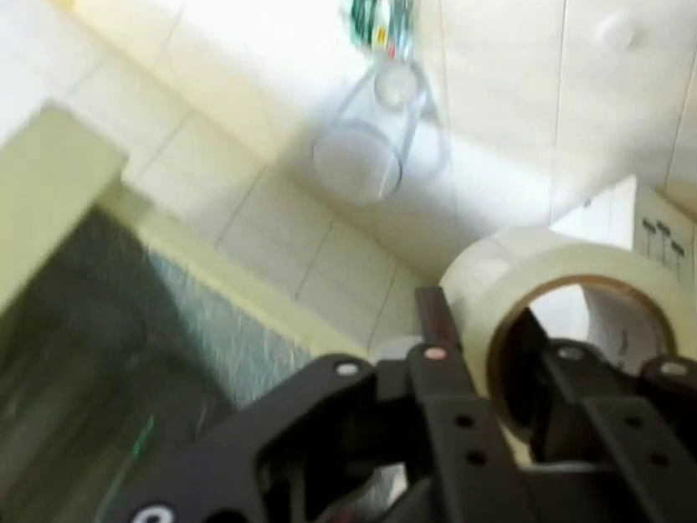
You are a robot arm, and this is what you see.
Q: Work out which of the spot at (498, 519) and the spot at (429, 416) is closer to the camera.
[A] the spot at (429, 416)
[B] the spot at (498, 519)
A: [B] the spot at (498, 519)
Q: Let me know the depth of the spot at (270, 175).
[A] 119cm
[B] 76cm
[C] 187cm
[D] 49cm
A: [B] 76cm
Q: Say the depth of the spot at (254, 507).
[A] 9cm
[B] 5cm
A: [A] 9cm
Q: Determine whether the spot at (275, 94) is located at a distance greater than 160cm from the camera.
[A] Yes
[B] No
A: [B] No
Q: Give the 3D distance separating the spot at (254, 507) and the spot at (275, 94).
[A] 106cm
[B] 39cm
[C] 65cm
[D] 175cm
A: [C] 65cm
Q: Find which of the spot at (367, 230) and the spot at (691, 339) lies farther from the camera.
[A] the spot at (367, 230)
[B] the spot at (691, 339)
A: [A] the spot at (367, 230)
